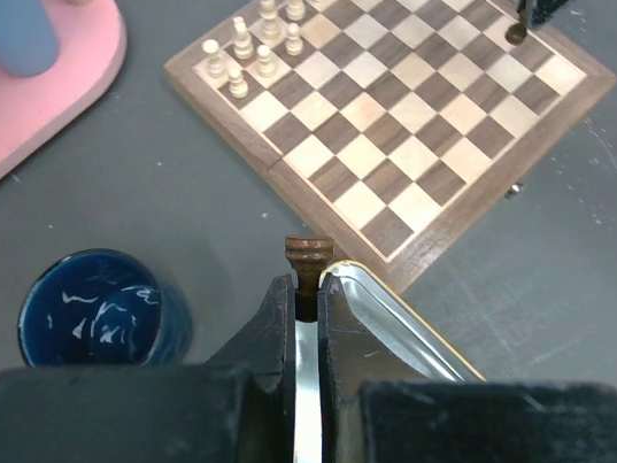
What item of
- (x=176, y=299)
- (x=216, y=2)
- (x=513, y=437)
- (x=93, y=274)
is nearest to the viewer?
(x=513, y=437)

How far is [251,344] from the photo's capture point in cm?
8.9

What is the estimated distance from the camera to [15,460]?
0.101ft

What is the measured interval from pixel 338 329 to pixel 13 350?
35.2 cm

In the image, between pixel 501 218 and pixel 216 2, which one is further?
pixel 216 2

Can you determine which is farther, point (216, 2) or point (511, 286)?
point (216, 2)

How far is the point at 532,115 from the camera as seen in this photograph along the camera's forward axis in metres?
0.38

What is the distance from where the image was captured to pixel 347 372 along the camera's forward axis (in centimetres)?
7.4

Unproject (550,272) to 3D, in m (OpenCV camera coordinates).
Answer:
(0.197, 0.034, 0.362)

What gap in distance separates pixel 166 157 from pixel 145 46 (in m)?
0.12

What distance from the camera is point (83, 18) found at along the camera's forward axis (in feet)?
1.35

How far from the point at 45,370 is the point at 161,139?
396 mm

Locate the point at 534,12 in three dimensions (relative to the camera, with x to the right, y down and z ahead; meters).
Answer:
(0.155, -0.151, 0.305)

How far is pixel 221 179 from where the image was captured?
39.0 cm

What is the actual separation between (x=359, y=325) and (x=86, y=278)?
25.7cm

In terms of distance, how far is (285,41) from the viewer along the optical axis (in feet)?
1.32

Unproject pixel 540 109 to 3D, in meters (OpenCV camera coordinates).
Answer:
(0.198, -0.104, 0.380)

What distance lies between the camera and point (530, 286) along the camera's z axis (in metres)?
0.36

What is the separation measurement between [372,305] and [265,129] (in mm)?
168

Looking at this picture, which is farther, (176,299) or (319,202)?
(319,202)

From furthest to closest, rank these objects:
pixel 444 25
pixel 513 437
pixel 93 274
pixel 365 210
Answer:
pixel 444 25 > pixel 365 210 > pixel 93 274 > pixel 513 437

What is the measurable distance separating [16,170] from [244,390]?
440 mm

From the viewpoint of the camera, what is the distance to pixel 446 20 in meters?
0.41
